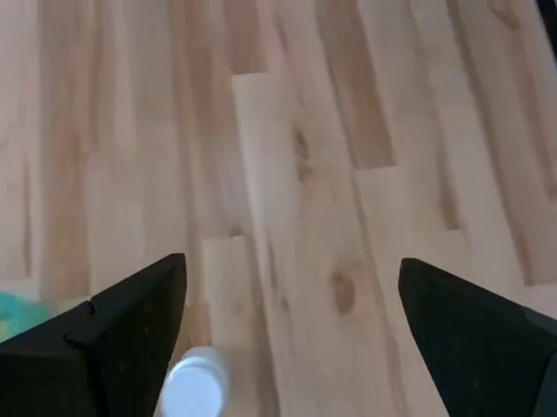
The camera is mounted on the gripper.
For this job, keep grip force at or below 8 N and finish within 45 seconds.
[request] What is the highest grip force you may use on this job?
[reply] 8 N
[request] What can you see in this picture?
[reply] A wood-plank surface lies below two black gripper fingers, with a small white capped object near the bottom and part of a teal object at the left edge.
[request] what depth is the white bottle at column 194, row 382 at
[reply] ~219 mm
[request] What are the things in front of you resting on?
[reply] A wood-plank surface
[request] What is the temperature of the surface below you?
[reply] I can't tell its temperature from a photo.
